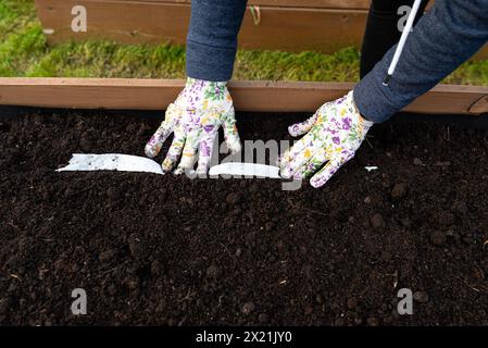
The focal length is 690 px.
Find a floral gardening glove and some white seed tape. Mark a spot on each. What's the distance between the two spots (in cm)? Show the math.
Floral gardening glove: at (325, 141), depth ≈ 134.7 cm
White seed tape: at (154, 166), depth ≈ 138.8 cm
Difference in the image plane ≈ 34.3 cm
Depth difference = 138.8 - 134.7 = 4.1 cm
Distance = √(difference in the image plane² + depth difference²) = √(34.3² + 4.1²) = 34.5 cm
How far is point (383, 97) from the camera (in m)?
1.249
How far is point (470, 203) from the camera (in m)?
1.383
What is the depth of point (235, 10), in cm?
121.4
